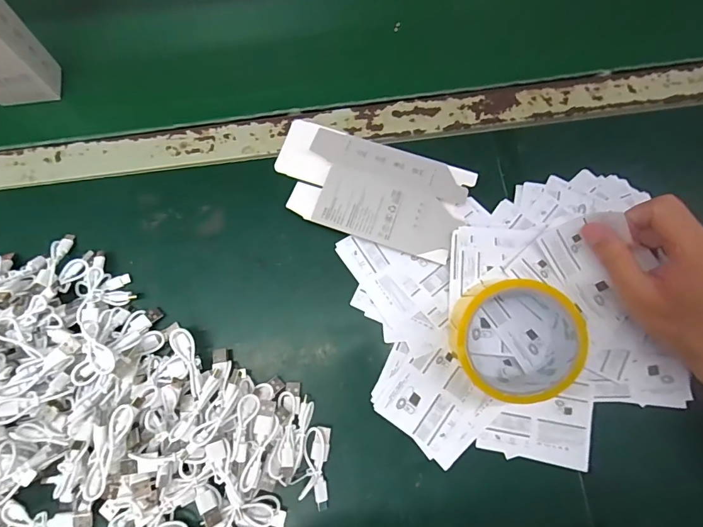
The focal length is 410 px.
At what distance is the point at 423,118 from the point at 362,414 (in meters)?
0.287

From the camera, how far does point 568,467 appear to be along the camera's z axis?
0.345 m

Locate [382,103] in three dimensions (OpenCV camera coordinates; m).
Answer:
(0.032, -0.163, 0.424)

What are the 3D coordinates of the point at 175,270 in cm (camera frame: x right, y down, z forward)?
(-16.2, 0.6, 37.8)

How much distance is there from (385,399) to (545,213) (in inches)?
8.83

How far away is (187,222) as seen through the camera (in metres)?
0.389

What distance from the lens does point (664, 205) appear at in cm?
31.2

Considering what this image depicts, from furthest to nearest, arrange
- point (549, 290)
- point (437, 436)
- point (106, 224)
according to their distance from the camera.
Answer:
point (106, 224) > point (437, 436) > point (549, 290)

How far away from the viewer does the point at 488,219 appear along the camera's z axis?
1.284ft

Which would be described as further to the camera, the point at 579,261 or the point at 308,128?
the point at 308,128

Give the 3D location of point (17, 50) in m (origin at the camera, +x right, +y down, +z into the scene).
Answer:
(-0.307, -0.196, 0.371)

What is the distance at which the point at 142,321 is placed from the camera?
35.7 centimetres

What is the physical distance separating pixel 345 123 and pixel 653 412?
37.3 cm

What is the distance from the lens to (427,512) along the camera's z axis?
33.2 cm

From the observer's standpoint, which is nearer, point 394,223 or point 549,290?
point 549,290

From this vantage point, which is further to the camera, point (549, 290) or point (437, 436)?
point (437, 436)

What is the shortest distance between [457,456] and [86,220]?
398 millimetres

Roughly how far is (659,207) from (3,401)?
0.506m

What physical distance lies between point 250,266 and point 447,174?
0.670ft

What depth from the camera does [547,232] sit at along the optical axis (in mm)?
355

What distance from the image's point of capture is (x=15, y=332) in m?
0.329

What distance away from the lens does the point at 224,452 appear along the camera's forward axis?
317mm

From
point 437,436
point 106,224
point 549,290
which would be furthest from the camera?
point 106,224
